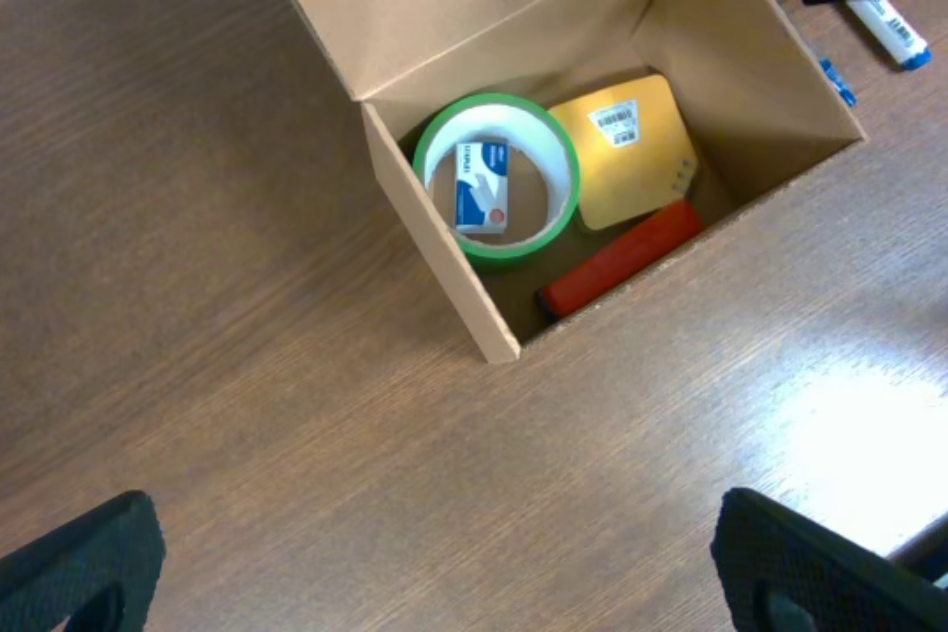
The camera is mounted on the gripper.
<question>Quick check: fingertips to the green tape roll, along the approach axis, how far? Use a full sentence.</question>
<answer>The forward distance from the fingertips along the tool axis to the green tape roll is 26.1 cm.</answer>
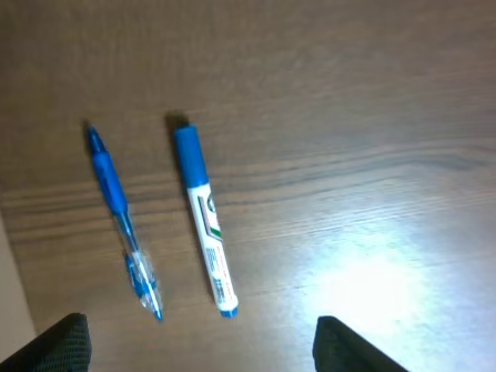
<question>Quick check: fingertips to the marker @ column 190, row 154, along the approach axis, how far? Use a full sentence.</question>
<answer>The forward distance from the fingertips along the tool axis to the marker @ column 190, row 154 is 14.5 cm.</answer>
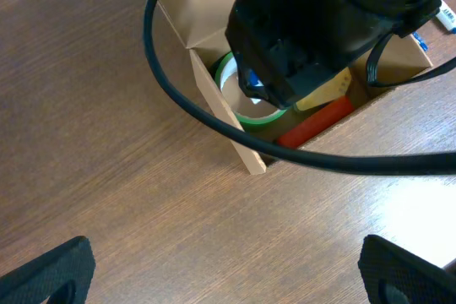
<question>Quick check: fingertips to the blue marker @ column 453, row 24, along the approach axis, how far? Use a full sentence.</question>
<answer>The forward distance from the fingertips along the tool axis to the blue marker @ column 453, row 24 is 32.1 cm.</answer>
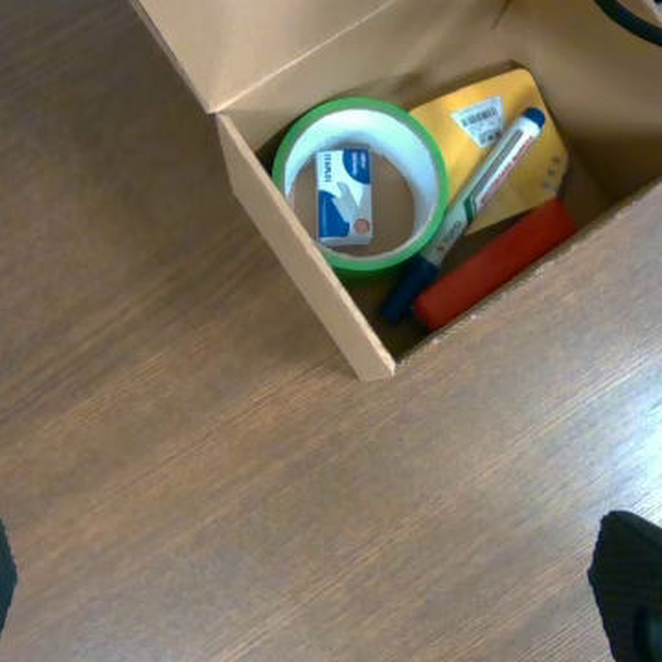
<question>Quick check: fingertips to the green tape roll, along the approach axis, how far? Use a full sentence.</question>
<answer>The forward distance from the fingertips along the tool axis to the green tape roll is 26.1 cm.</answer>
